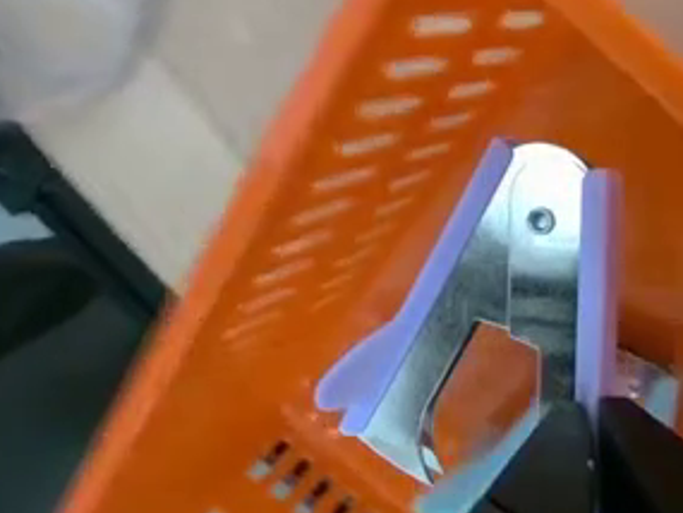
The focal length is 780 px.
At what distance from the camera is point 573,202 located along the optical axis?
0.11 m

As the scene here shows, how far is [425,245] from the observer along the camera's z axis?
0.16 metres

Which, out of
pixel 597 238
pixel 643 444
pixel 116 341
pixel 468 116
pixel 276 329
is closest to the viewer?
pixel 643 444

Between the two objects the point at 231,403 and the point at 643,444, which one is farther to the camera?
the point at 231,403

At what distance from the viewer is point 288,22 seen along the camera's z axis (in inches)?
6.29

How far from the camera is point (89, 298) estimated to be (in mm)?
215

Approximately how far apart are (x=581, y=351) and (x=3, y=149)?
0.16 metres

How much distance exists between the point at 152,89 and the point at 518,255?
0.10 metres

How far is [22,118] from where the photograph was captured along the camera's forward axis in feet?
0.68

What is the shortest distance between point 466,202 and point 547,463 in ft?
0.16

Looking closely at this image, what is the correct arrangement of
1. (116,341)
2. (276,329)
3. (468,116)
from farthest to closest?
1. (116,341)
2. (276,329)
3. (468,116)

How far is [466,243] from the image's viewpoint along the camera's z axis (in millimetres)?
118

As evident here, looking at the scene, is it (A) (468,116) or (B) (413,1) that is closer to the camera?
(B) (413,1)

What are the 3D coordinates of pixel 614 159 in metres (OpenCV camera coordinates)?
(0.049, -0.018, 0.134)

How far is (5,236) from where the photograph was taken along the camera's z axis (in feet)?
0.70

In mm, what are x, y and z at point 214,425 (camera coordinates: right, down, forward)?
(-26, 37, 175)

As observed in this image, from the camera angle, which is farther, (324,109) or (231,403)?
(231,403)

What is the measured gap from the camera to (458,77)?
0.385 feet

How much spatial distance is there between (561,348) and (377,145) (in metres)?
0.04

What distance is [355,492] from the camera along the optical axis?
195mm

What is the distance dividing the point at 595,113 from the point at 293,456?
11.3 cm

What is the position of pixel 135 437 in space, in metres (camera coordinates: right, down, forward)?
(-0.036, 0.033, 0.148)
